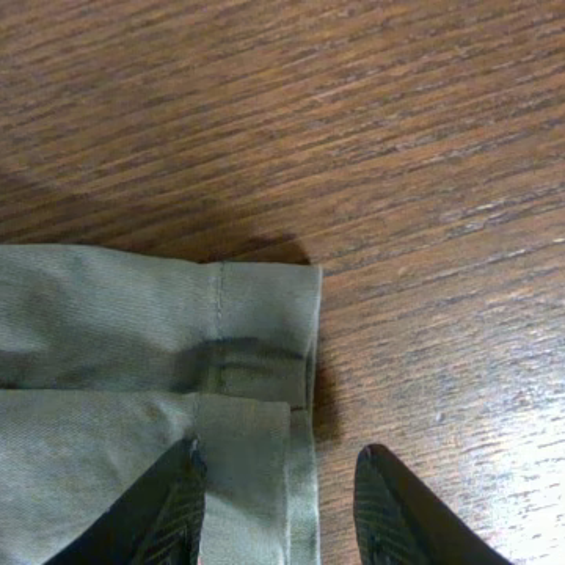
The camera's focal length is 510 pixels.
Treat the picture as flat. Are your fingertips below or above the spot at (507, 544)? above
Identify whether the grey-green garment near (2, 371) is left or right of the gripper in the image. left
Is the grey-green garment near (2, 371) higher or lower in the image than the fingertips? higher
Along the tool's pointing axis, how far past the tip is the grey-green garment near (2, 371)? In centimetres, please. 1.6
